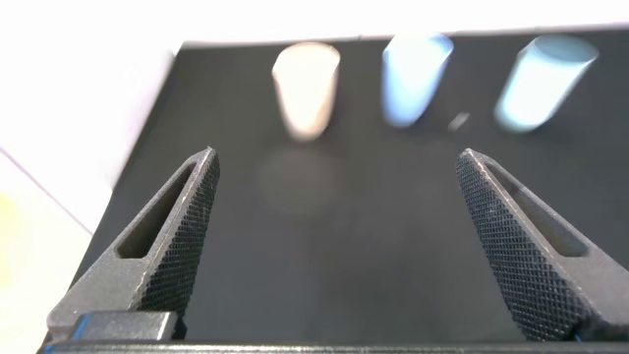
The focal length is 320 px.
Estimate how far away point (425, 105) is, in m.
0.454
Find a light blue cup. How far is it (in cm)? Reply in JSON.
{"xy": [415, 79], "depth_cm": 40.6}
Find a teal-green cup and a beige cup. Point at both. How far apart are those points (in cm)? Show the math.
Teal-green cup: pixel (543, 81), depth ≈ 39.3 cm
Beige cup: pixel (306, 87), depth ≈ 38.7 cm
Difference across the image ≈ 29.6 cm
Depth difference = 39.3 − 38.7 = 0.6 cm
Straight-line distance = √(difference across the image² + depth difference²) = √(29.6² + 0.6²) = 29.6 cm
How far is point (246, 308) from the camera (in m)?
0.304
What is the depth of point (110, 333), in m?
0.060
